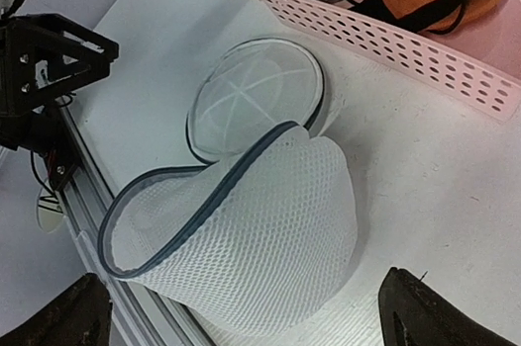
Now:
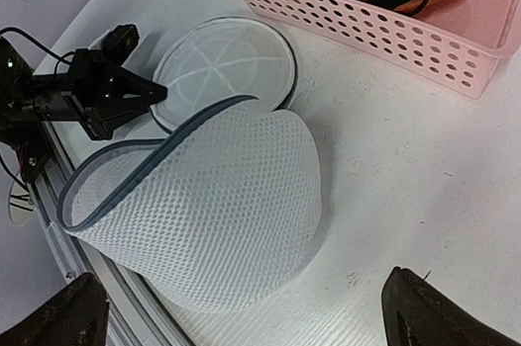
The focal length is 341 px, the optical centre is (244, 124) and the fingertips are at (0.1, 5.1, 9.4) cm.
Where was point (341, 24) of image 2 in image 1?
[372, 43]
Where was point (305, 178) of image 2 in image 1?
[341, 204]
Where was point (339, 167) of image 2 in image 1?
[369, 188]
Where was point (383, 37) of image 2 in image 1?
[415, 59]
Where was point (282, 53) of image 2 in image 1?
[313, 70]
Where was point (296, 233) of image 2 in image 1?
[334, 259]
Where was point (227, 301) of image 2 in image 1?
[269, 326]
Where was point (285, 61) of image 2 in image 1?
[316, 79]
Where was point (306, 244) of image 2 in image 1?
[343, 269]
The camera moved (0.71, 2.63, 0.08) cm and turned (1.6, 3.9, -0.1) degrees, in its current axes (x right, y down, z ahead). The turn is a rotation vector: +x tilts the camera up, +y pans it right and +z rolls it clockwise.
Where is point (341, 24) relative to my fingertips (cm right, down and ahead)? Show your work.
Match in image 1: (372, 43)
Lens distortion: large, but it mostly cancels out here
Without the rotation = (372, 43) rotated by (-1.6, -3.9, 0.1) degrees = (346, 55)
Parallax in y = 55 - 24 = 31 px
Pixels from centre = 55 - 124 = -69 px
Depth = (focal length * move down - pixels from centre * move ahead) / parallax = (341 * 2.63 - (-69) * 0.08) / 31 = (896.83 - (-5.52)) / 31 = 902.35 / 31 = 29.1 cm
Right of the camera ~ 8.7 cm
Down from the camera ~ -9.1 cm
From the fingertips = (right, down, depth) - fingertips = (8.7, -9.1, 29.1) - (0.1, 5.1, 9.4) = (8.6, -14.2, 19.7) cm
If I closed now, would that point be between the fingertips? no
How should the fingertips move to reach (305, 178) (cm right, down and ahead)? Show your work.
Match in image 1: (341, 204)
Lens distortion: too large to triangulate
Depth ~ 22.0 cm
Right of the camera = (x - centre x) * depth / focal length = (305 - 244) * 22.0 / 341 = 3.9 cm
Down from the camera = (y - centre y) * depth / focal length = (178 - 124) * 22.0 / 341 = 3.5 cm
From the fingertips = (right, down, depth) - fingertips = (3.9, 3.5, 22.0) - (0.1, 5.1, 9.4) = (3.8, -1.6, 12.6) cm
If I closed now, would that point be between the fingertips? no
